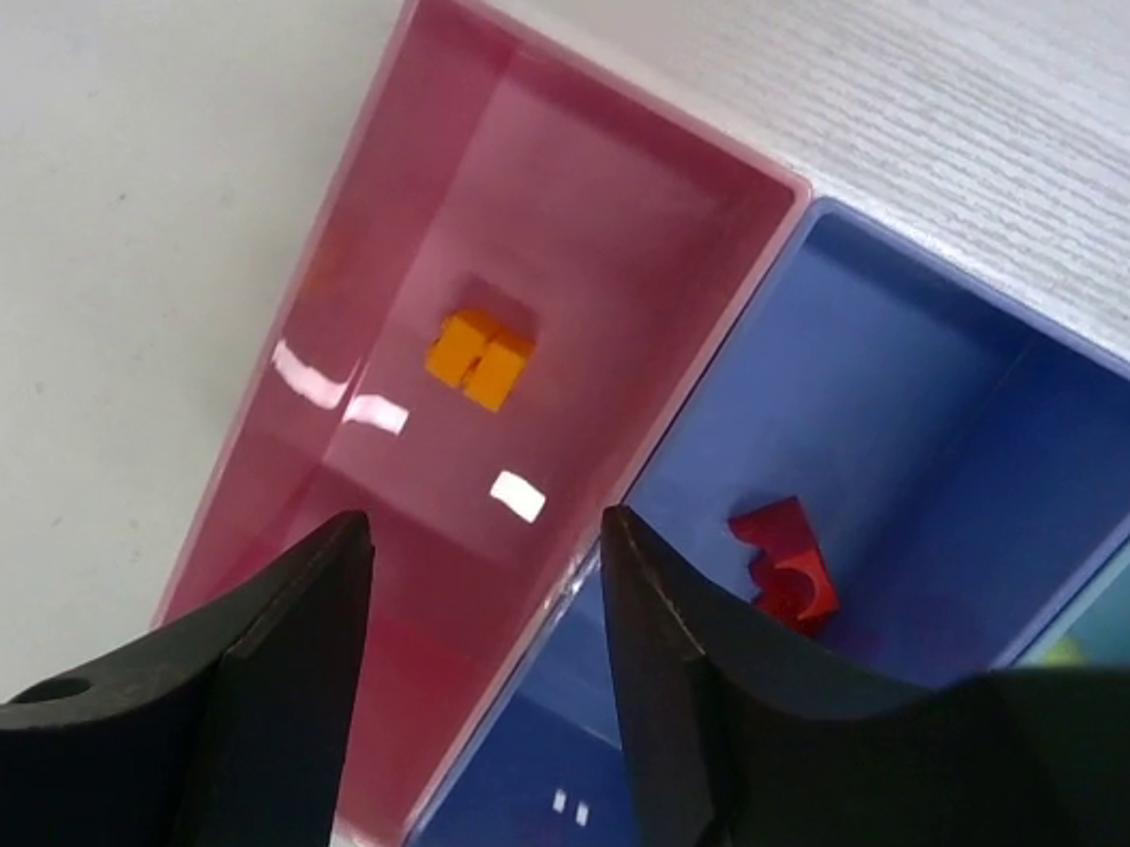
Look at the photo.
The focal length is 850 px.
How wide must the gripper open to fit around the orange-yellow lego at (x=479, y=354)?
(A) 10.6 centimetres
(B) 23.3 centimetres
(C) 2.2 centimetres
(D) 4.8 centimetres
(C) 2.2 centimetres
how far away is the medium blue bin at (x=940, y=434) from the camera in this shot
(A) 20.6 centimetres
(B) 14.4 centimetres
(A) 20.6 centimetres
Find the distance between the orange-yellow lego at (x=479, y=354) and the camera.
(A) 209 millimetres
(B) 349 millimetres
(A) 209 millimetres
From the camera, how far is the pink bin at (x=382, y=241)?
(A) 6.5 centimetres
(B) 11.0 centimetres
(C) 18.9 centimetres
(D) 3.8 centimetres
(C) 18.9 centimetres
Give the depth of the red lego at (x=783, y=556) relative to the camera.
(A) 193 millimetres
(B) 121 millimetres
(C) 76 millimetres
(A) 193 millimetres
